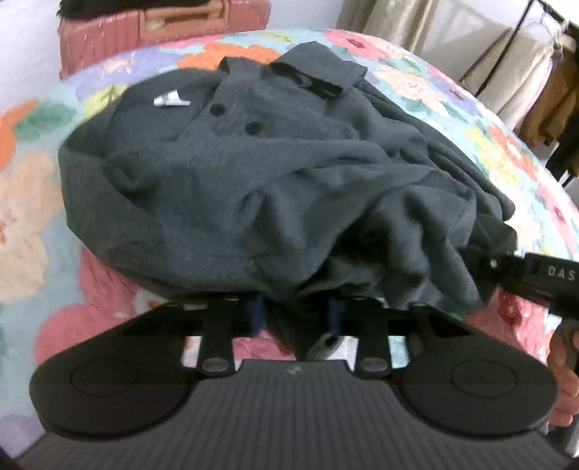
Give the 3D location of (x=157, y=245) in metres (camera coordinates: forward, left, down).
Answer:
(0.119, 0.063, 0.005)

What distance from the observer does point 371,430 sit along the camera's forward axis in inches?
1.63

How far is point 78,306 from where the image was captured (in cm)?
12.6

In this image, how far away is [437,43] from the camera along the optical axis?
96.9cm

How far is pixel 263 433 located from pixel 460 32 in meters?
1.534

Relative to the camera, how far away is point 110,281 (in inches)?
5.51

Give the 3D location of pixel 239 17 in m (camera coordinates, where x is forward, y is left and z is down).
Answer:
(0.408, 0.101, -0.428)

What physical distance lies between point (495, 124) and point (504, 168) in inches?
8.39

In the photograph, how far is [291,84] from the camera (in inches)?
9.55

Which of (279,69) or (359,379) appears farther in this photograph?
(279,69)

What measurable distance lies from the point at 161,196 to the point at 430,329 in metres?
0.132

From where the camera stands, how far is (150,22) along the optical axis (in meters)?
0.294

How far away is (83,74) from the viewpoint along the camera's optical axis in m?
0.232

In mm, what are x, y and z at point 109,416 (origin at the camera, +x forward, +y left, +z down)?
(38, 38, 38)

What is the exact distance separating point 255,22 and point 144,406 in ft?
2.044

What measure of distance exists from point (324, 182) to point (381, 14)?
3.979 feet

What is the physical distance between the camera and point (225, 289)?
118 mm

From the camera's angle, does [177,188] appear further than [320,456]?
Yes

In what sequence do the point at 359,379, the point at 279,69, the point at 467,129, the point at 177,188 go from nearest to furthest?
the point at 359,379 < the point at 177,188 < the point at 279,69 < the point at 467,129

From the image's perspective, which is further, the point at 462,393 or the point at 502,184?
the point at 502,184

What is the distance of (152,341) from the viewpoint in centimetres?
6.7

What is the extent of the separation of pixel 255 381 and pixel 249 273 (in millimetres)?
68

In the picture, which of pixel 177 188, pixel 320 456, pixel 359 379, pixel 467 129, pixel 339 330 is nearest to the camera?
pixel 320 456
